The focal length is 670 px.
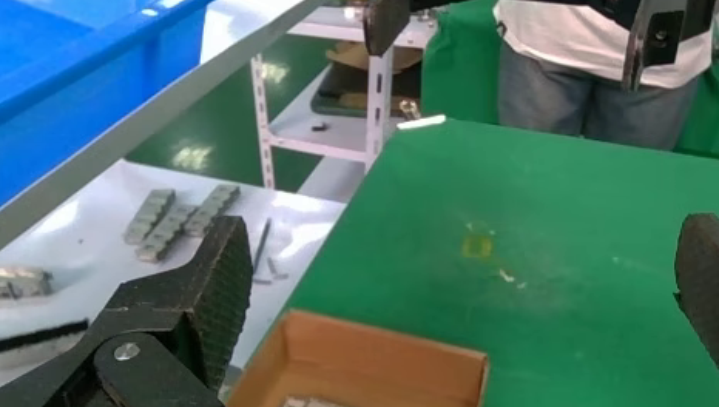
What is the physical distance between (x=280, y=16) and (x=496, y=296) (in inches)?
13.64

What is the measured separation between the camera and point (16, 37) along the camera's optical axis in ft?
1.485

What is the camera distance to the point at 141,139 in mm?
416

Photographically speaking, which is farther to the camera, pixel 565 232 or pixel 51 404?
pixel 565 232

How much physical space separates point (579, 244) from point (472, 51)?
764 millimetres

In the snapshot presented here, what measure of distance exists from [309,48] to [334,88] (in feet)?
2.928

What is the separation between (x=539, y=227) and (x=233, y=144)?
5.654 feet

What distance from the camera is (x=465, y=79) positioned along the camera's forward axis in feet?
4.739

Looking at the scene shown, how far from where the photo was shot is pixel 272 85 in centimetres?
264.3

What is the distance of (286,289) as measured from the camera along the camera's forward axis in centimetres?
87.2

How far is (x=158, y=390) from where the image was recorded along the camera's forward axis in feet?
0.329

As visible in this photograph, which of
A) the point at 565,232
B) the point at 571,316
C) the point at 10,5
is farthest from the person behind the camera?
the point at 565,232

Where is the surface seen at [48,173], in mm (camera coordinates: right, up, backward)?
(-152, 15, -344)

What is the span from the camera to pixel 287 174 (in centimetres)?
223.1

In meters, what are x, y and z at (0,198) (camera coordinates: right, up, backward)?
(-0.163, 0.003, -0.321)

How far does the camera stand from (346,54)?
224.7 centimetres

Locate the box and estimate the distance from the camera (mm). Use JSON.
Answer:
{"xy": [408, 375], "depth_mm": 575}

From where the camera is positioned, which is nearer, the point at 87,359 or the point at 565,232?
the point at 87,359
